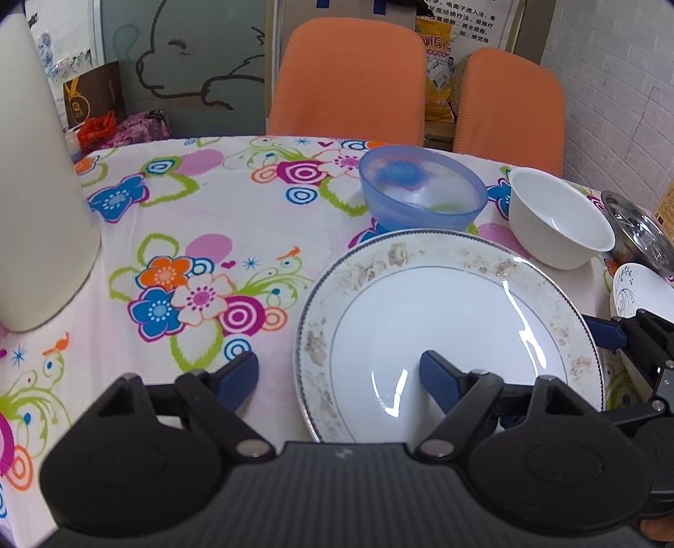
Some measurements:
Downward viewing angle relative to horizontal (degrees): 48
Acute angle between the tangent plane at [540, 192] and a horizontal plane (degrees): 57
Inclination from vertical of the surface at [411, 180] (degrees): 32
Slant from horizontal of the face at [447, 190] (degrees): 52
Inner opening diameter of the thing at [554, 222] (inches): 4.0
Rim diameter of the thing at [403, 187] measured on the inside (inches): 3.6
